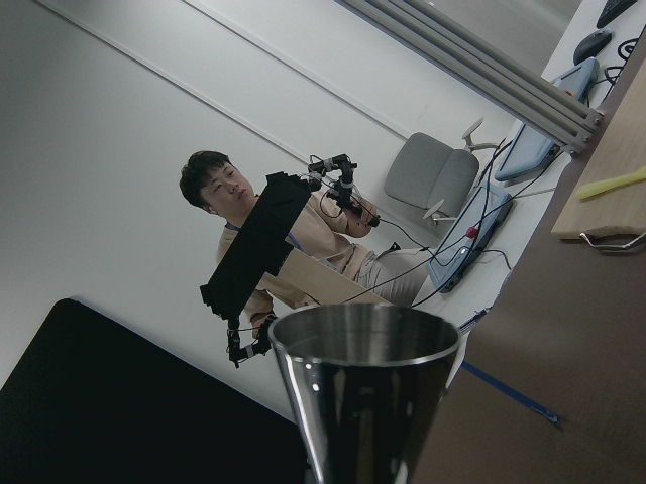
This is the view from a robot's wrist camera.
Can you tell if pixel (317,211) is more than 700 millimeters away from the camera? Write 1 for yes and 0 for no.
1

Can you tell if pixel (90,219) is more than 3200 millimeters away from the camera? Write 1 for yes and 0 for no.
0

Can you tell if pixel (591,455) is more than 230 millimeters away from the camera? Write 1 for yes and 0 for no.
1

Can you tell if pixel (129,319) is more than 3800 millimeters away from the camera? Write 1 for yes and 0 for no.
0

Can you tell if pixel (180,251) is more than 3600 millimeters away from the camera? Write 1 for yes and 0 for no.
0

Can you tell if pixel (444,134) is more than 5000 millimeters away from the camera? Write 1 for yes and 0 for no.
0

